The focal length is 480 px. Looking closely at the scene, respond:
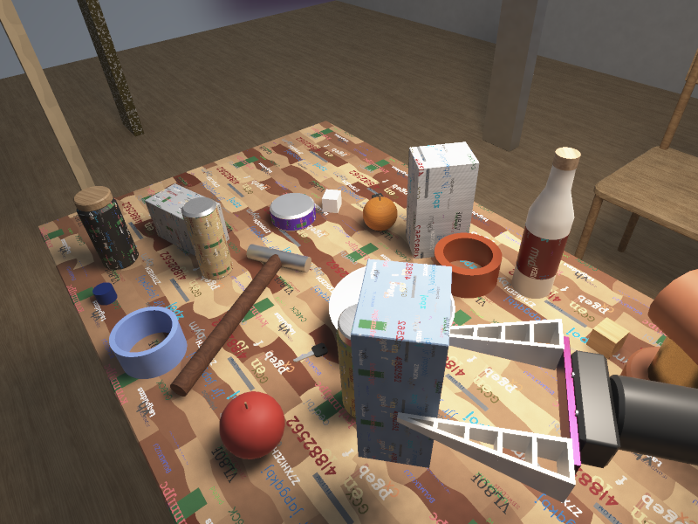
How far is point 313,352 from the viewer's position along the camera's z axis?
2.217 feet

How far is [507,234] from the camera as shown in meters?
0.86

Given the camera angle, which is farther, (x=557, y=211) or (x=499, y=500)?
(x=557, y=211)

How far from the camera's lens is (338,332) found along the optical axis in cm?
53.1

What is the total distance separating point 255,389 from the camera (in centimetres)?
63.7

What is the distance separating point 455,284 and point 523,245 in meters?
0.11

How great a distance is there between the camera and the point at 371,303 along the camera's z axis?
342mm

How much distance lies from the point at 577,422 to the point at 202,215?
56.3 cm

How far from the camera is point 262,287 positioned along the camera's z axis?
760mm

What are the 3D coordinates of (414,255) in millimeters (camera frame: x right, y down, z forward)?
(110, -11, 816)

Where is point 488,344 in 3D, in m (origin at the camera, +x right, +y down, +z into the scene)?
(0.120, 0.071, 0.416)

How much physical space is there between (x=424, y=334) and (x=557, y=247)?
433 millimetres

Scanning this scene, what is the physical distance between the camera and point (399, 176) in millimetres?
1026

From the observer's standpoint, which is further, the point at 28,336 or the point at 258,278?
the point at 28,336

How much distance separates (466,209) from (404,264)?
1.407ft

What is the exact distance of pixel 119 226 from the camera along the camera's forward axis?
0.79 meters

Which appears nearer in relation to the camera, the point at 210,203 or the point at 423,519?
the point at 423,519

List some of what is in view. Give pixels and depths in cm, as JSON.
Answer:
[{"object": "bottle", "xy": [547, 229], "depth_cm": 65.5}, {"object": "key", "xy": [314, 351], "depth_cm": 67.7}, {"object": "cylinder", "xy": [105, 293], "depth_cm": 75.8}, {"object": "box", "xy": [399, 356], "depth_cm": 33.0}]
